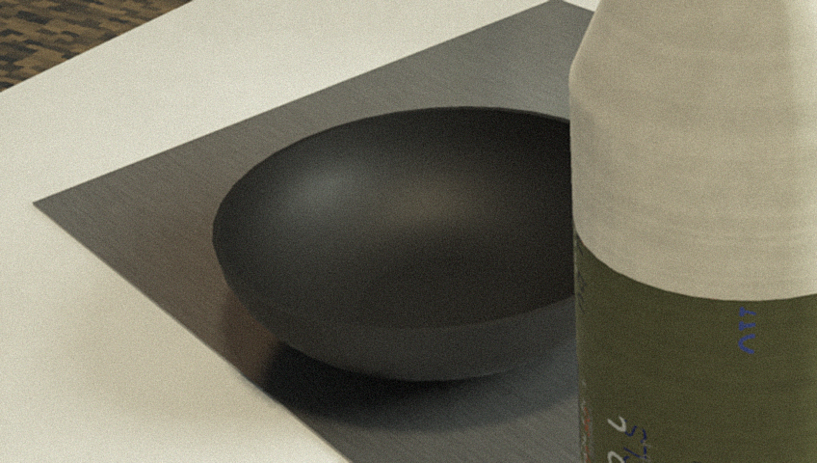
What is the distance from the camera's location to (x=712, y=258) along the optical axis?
298mm

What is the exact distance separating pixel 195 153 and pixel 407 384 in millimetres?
234

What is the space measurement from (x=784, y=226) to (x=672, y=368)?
0.04 m

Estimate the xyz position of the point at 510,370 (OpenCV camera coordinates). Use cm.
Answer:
(3.9, 5.3, 53.8)

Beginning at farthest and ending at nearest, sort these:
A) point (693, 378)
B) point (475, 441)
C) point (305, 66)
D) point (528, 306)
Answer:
point (305, 66), point (528, 306), point (475, 441), point (693, 378)

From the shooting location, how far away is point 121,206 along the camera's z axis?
677 millimetres

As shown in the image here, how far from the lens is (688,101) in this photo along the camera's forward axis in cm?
28.6

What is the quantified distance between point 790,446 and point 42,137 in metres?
0.53

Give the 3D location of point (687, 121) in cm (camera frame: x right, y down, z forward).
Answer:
(5.6, -2.2, 28.6)

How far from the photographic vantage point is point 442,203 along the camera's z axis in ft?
2.05

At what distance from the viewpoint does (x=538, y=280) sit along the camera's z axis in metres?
0.58

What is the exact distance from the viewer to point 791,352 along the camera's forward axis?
0.31 metres

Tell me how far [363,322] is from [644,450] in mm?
246

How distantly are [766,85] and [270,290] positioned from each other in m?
0.32

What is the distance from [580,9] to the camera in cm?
84.1

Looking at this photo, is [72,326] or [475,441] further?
[72,326]

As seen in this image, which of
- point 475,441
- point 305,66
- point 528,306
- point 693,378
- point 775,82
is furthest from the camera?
point 305,66

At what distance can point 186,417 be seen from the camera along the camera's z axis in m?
0.53

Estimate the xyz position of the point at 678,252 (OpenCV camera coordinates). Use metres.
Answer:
(0.057, 0.004, 0.300)

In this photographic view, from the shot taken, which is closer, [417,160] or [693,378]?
[693,378]

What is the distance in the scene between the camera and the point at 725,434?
320mm

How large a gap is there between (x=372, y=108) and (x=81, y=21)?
2012 millimetres

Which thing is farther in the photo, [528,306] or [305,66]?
[305,66]
